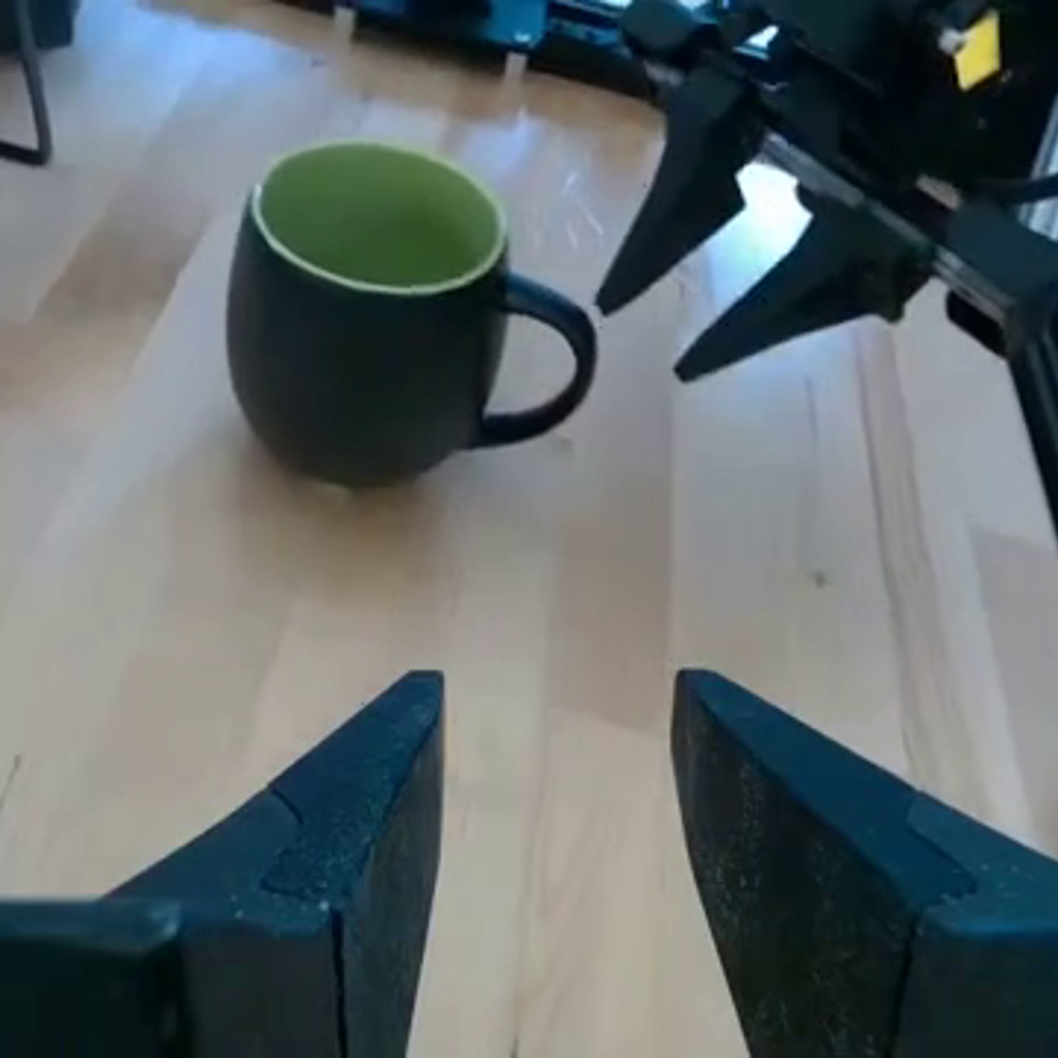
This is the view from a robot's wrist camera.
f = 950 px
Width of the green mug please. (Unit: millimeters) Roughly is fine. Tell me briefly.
It's about 100 mm across.
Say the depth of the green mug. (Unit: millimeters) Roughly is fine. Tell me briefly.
Maybe 292 mm.
